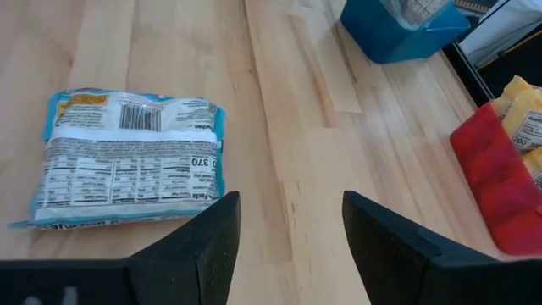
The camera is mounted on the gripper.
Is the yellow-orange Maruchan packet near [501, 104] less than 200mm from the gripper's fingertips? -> No.
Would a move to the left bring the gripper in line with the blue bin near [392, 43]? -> No.
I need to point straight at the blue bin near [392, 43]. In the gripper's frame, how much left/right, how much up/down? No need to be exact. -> Right by 17cm / up by 7cm.
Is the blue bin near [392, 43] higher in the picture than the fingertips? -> Yes.
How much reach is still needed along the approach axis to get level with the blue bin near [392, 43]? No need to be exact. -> 32cm.
